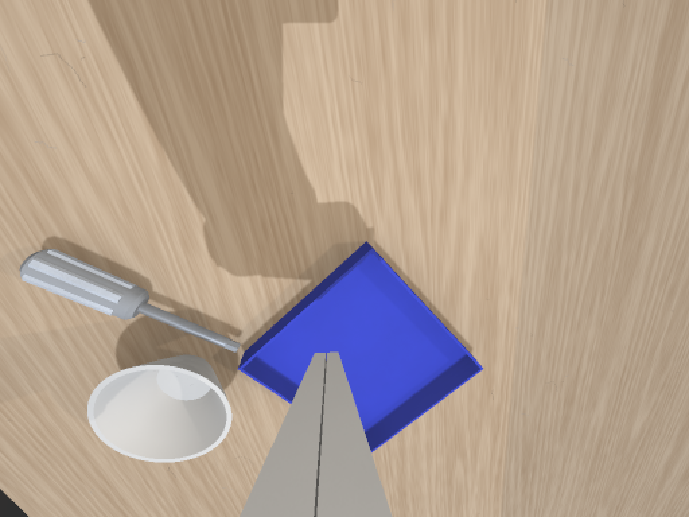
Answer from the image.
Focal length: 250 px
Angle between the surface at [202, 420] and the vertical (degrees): 33
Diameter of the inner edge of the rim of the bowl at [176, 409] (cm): 8.4
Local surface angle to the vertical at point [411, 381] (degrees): 90
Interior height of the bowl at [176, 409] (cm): 3.3
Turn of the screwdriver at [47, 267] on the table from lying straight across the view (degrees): 34
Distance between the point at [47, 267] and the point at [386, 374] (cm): 25.9
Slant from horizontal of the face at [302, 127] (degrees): 0
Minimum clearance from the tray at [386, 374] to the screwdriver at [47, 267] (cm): 0.9
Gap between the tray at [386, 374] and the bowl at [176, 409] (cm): 1.5
